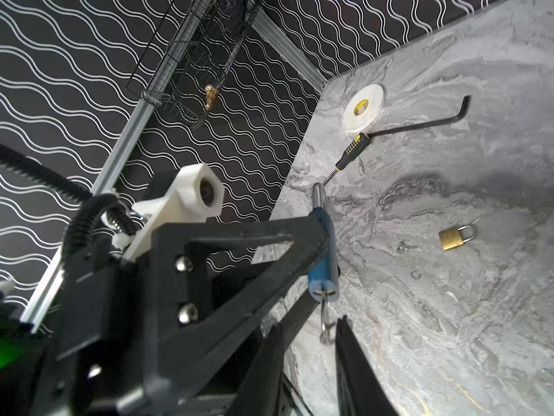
Assuming the small brass padlock at (451, 239) stays put, should the black-and-yellow screwdriver at (357, 146) be carried down or up in the picture to reach it?
Options: up | down
-> down
What depth direction, closer to the camera or farther from it, takes the black-and-yellow screwdriver at (357, 146) to the small brass padlock at (451, 239)?
Options: farther | closer
-> closer
In this photo, with respect to the small brass padlock at (451, 239), does the black-and-yellow screwdriver at (357, 146) appear left or right?
Options: left | right
-> left
